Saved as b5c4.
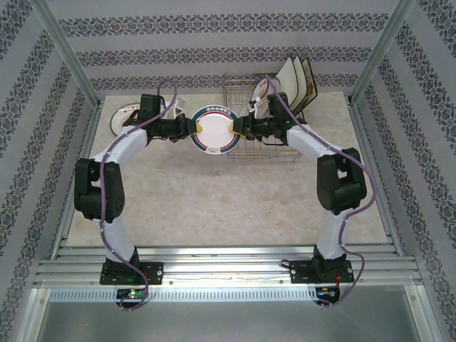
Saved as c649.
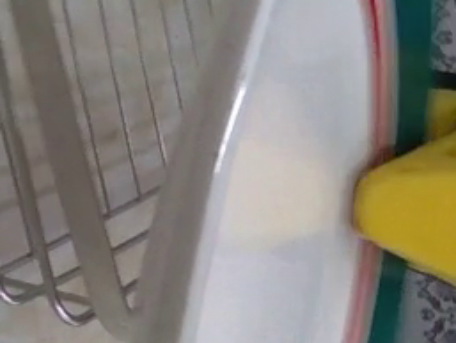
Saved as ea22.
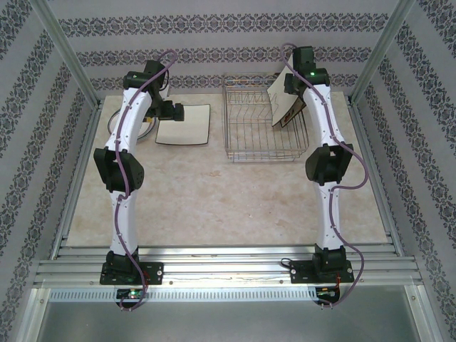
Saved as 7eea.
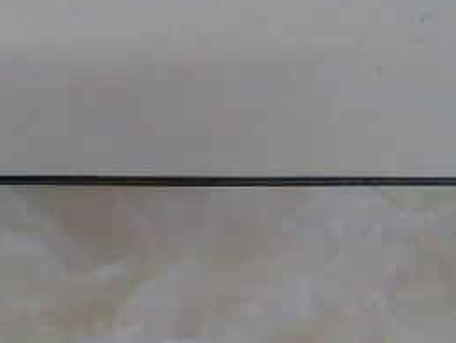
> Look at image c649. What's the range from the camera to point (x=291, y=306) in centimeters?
16.9
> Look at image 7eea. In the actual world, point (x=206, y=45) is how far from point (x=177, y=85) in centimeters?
1.8
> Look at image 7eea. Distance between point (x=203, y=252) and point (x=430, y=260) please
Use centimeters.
8.9
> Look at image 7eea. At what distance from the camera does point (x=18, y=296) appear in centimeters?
25.9
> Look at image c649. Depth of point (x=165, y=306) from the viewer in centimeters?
6.2
